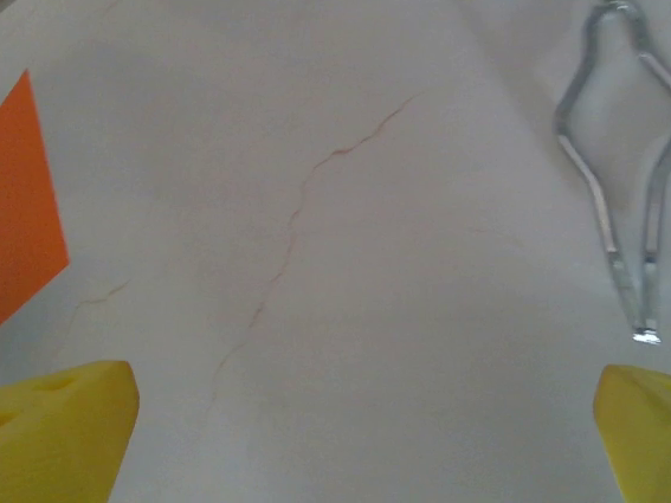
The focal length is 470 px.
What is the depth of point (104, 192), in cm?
34.2
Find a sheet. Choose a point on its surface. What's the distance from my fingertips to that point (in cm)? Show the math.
Where the fingertips would meet: pixel (366, 385), depth ≈ 9.4 cm
Sheet: pixel (13, 213), depth ≈ 41.7 cm
Ahead = object depth − fingertip depth = 41.7 − 9.4 = 32.3 cm
Right of the fingertips ≈ -31.5 cm
Down from the fingertips ≈ -3.9 cm
Distance = √(ahead² + right² + down²) = √(32.3² + (-31.5)² + (-3.9)²) = 45.3 cm
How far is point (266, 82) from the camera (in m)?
0.261
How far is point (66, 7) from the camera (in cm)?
38.7
